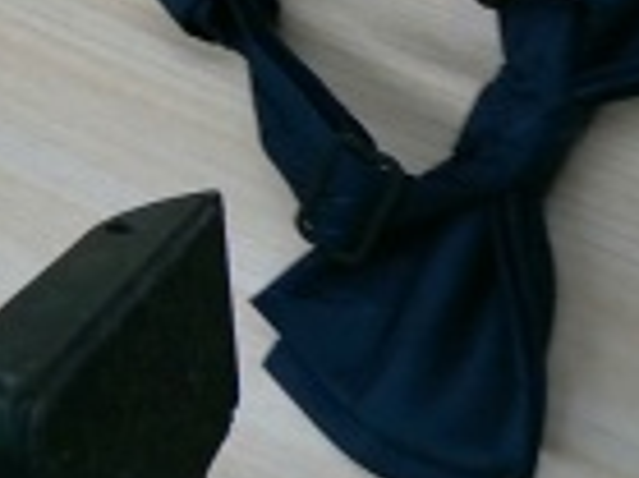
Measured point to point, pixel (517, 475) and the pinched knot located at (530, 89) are 60 mm apart.
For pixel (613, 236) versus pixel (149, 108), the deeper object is pixel (149, 108).
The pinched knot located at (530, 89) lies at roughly 153 mm from the camera.
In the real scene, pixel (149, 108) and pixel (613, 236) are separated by 93 mm, point to point.
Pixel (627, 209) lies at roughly 162 mm from the camera.
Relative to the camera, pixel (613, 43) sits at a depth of 155 mm.
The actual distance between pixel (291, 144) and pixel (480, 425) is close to 56 mm.
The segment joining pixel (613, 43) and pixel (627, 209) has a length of 28 mm.
